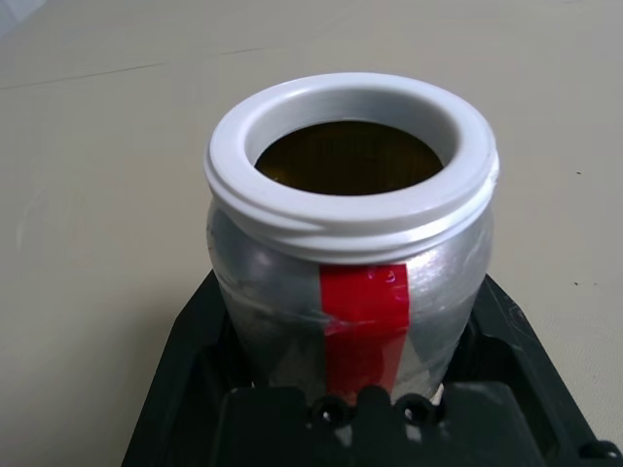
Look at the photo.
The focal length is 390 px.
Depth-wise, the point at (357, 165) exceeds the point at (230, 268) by 2.5 centimetres.
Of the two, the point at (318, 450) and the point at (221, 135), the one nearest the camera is the point at (318, 450).
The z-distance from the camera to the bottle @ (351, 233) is 6.2 centimetres.
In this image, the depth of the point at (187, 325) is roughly 8.7 centimetres.
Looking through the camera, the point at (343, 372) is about 7.4 centimetres away.
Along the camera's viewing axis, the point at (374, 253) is 6.4 centimetres out.
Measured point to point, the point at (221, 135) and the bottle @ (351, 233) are 3.5 centimetres apart.
